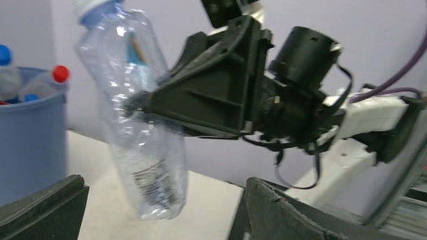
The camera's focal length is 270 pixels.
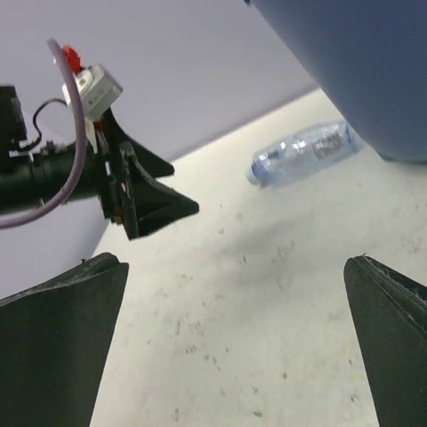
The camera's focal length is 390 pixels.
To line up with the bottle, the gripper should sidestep right.
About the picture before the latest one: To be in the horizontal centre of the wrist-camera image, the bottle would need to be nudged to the right.
